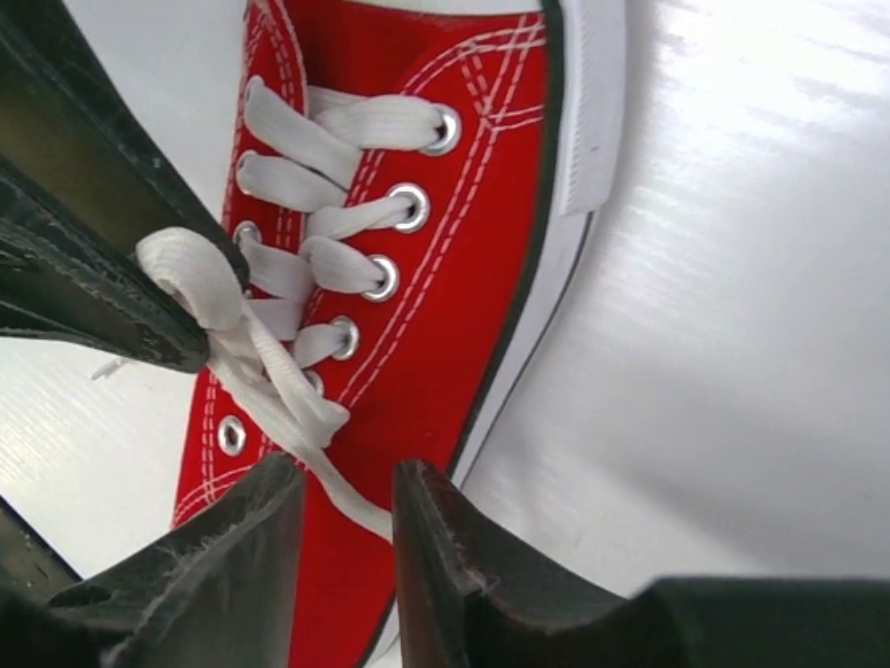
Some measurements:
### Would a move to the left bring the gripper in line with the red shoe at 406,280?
No

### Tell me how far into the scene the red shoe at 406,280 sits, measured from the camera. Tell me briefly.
From the lens, the red shoe at 406,280 is about 14.8 cm away.

